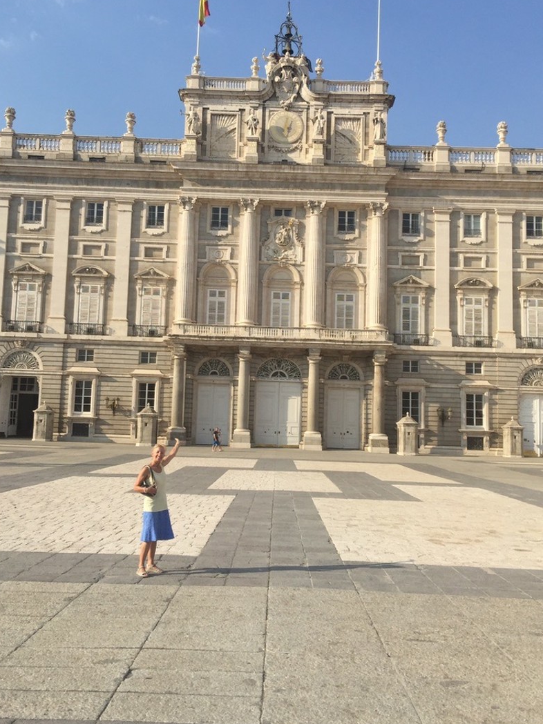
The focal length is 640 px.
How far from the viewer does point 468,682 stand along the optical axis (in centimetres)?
434

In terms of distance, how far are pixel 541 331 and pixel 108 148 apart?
97.0 feet

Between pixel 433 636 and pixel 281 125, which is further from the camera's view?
pixel 281 125

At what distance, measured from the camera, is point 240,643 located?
195 inches

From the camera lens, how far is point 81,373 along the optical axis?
38.7 meters

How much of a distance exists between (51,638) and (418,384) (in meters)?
35.4

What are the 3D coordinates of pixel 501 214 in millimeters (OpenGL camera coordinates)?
(14377, 9233, -39726)

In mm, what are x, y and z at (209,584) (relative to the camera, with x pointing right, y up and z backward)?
(-646, -2329, -6667)

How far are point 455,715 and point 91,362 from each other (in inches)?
1467

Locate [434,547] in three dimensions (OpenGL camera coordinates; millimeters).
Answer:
(2258, -2567, -8845)

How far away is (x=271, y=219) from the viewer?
1563 inches

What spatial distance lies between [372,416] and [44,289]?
21.7 meters

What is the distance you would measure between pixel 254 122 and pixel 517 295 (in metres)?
19.5

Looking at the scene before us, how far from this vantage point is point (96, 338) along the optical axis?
39061 mm

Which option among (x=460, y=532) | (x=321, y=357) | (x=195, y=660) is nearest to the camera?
(x=195, y=660)

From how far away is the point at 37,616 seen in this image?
5420 mm

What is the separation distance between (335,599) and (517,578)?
240 cm

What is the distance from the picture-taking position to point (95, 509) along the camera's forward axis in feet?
37.9

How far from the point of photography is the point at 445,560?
26.5ft

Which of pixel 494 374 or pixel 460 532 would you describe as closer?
pixel 460 532

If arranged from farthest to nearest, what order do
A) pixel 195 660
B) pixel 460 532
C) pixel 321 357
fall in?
pixel 321 357
pixel 460 532
pixel 195 660

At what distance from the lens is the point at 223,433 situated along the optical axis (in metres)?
38.5

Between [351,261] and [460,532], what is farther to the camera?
[351,261]
